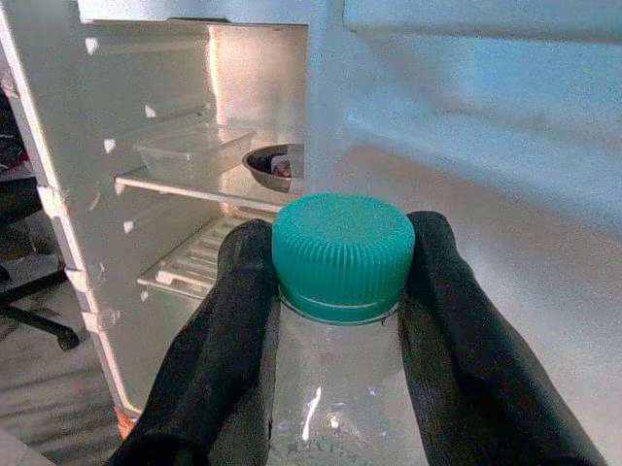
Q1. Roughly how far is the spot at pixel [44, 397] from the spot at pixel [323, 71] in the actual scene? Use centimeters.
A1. About 116.2 centimeters.

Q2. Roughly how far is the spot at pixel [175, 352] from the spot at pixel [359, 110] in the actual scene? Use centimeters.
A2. About 11.6 centimeters.

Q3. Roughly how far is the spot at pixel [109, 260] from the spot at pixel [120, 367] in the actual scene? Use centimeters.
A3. About 18.5 centimeters.

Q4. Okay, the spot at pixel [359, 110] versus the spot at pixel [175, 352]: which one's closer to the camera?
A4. The spot at pixel [175, 352].

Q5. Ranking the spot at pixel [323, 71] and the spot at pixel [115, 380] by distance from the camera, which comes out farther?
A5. The spot at pixel [115, 380].

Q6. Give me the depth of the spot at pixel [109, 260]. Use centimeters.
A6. About 55.9 centimeters.

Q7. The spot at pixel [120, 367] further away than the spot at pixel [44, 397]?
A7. No.

